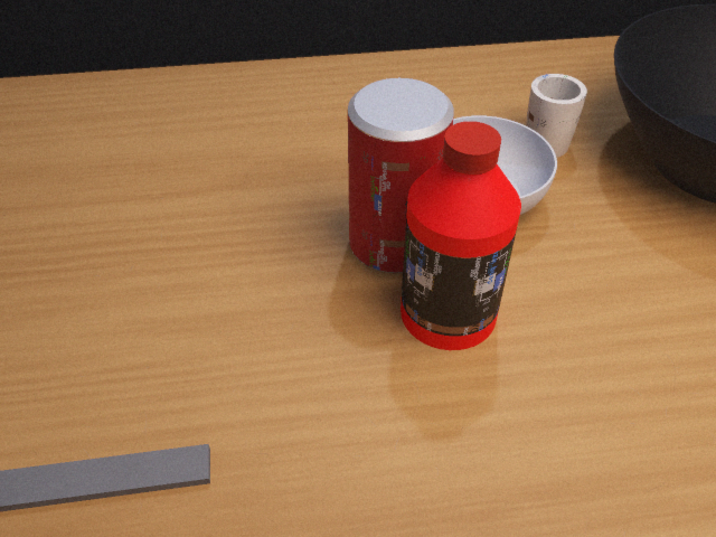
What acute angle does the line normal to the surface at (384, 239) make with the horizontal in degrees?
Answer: 0°
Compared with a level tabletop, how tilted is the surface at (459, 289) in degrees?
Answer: 90°
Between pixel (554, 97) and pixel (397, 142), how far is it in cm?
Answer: 23.6 cm
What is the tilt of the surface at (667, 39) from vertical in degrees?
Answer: 28°
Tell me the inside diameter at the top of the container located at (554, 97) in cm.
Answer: 3.4 cm
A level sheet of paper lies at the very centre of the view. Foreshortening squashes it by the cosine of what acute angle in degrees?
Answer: 44°
